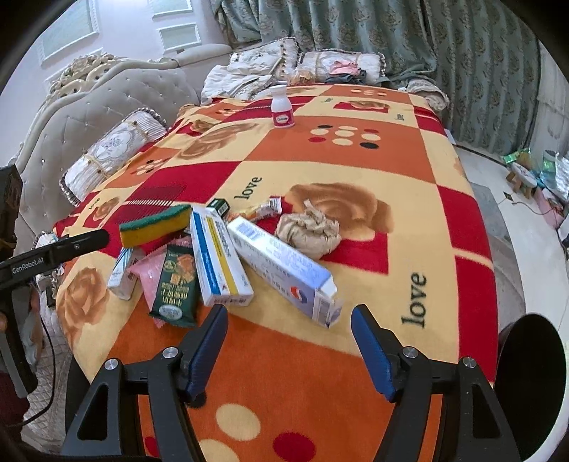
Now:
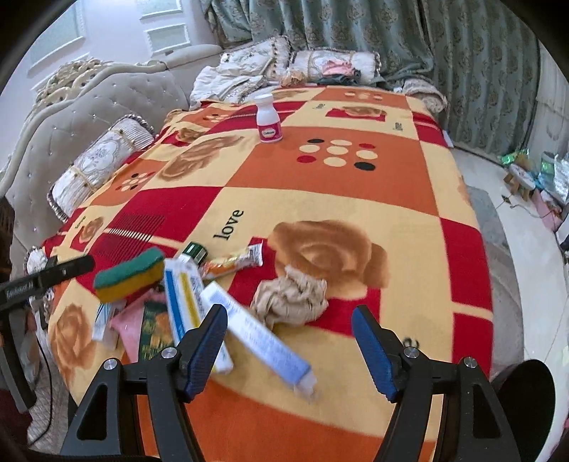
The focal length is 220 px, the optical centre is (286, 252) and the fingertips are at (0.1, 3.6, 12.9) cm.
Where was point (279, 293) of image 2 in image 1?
[299, 222]
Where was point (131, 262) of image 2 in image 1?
[155, 215]
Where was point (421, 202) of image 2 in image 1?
[420, 173]
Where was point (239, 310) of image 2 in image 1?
[264, 233]
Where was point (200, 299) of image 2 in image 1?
[223, 238]
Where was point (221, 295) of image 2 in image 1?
[247, 225]
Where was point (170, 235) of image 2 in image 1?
[192, 199]
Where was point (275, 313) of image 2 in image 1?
[294, 243]
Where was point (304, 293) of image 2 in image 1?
[321, 224]
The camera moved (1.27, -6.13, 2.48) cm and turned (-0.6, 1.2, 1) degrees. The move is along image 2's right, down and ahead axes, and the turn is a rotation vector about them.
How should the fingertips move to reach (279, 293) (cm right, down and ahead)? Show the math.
In image 1: (299, 222)
Lens distortion: small
Without the rotation = (299, 222) rotated by (0.6, -1.2, -1) degrees = (294, 219)
Parallax in y = 219 − 293 = -74 px
Pixels from centre = 219 − 252 = -33 px
Depth = (focal length × move down − pixels from centre × move ahead) ÷ parallax = (220 × (-6.13) − (-33) × 2.48) ÷ (-74) = (-1348.6 − (-81.84)) ÷ (-74) = -1266.76 ÷ (-74) = 17.1 cm
Right of the camera = (x − centre x) × depth ÷ focal length = (279 − 286) × 17.1 ÷ 220 = -0.5 cm
Down from the camera = (y − centre y) × depth ÷ focal length = (293 − 252) × 17.1 ÷ 220 = 3.2 cm
Offset = (right, down, depth) − fingertips = (-0.5, 3.2, 17.1) − (0.1, 3.6, 12.9) = (-0.6, -0.4, 4.2) cm
If I closed now, would that point be between the fingertips? no
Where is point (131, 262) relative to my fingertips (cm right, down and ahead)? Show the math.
In image 1: (155, 215)
Lens distortion: too large to triangulate
Depth by eye ≈ 20.4 cm
Right of the camera ≈ -17.6 cm
Down from the camera ≈ 1.1 cm
Offset = (right, down, depth) − fingertips = (-17.6, 1.1, 20.4) − (0.1, 3.6, 12.9) = (-17.7, -2.5, 7.5) cm
If I closed now, would that point be between the fingertips? no
